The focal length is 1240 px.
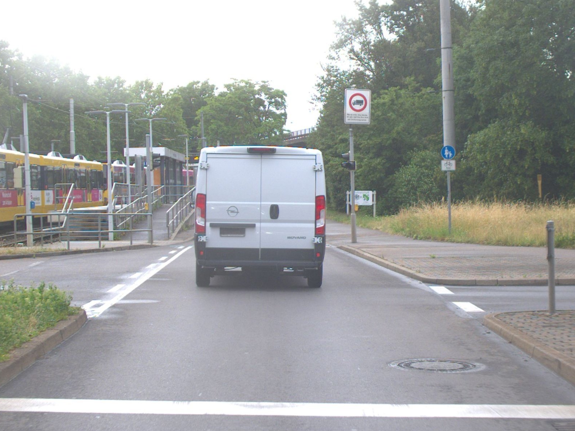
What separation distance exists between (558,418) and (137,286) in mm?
10676

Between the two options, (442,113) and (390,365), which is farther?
(442,113)

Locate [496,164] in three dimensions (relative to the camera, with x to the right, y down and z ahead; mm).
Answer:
(8279, -2014, 49157)

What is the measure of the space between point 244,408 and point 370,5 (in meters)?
60.1

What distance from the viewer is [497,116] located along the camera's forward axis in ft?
175

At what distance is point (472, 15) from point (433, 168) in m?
14.4

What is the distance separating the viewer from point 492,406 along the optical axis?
872cm

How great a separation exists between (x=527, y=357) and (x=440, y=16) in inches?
2141

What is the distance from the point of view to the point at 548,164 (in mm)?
49646

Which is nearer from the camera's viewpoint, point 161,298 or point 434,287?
point 161,298

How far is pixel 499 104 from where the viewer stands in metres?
50.6

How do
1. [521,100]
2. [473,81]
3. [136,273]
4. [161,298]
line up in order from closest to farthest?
[161,298] < [136,273] < [521,100] < [473,81]

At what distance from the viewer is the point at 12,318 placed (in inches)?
423

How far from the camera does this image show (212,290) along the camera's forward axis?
17.9 meters

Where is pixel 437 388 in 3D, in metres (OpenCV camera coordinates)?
(1.14, 1.31, 9.44)

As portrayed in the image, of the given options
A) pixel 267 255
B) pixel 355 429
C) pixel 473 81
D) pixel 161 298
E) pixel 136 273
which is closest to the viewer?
pixel 355 429

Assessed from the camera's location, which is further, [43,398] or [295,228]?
[295,228]

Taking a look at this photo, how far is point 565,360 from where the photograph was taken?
34.8 ft

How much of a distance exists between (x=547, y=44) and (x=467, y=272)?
1114 inches

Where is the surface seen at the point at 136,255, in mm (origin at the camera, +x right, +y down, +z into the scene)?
(-3234, 855, 26614)

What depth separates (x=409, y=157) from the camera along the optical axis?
58411 mm

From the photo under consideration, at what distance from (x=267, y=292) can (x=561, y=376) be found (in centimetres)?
834

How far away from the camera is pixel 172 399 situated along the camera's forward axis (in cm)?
869
